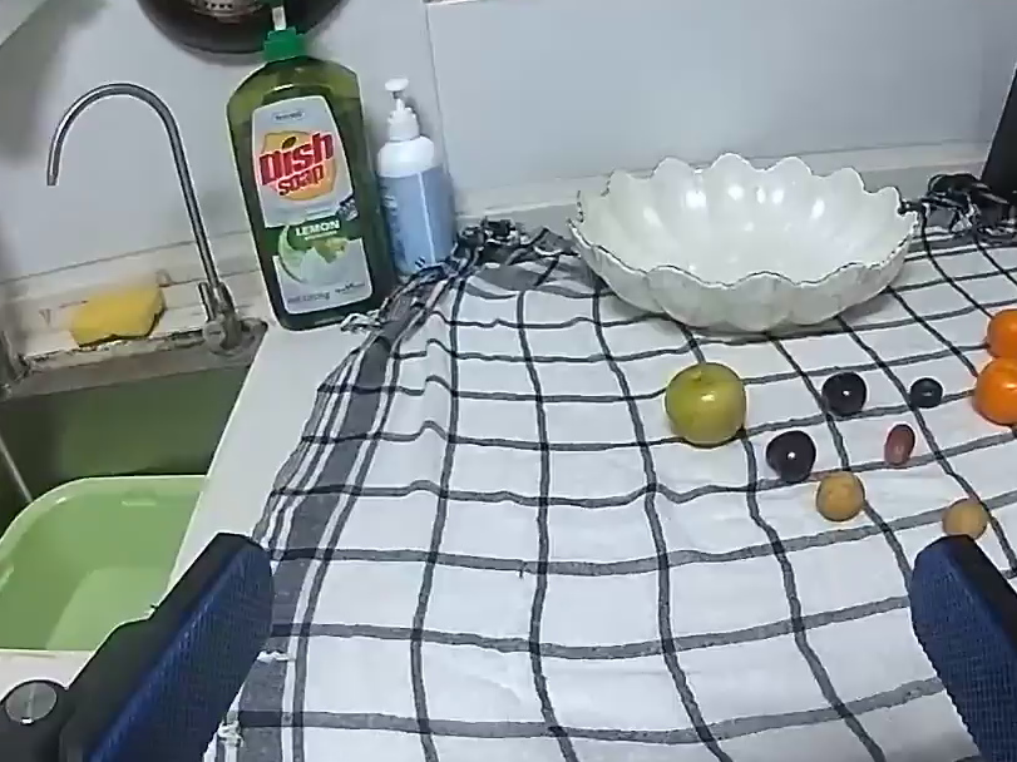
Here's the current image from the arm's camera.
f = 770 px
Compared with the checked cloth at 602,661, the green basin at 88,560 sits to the left in the photo.
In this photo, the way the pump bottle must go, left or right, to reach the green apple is right.
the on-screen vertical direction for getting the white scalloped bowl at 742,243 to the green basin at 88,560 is down
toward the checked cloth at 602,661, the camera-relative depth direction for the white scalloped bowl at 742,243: closer
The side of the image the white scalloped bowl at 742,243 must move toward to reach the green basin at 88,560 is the left.
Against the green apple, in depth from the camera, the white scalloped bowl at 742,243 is farther.
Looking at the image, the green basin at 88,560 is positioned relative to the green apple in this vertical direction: down.
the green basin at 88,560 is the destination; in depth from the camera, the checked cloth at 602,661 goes farther
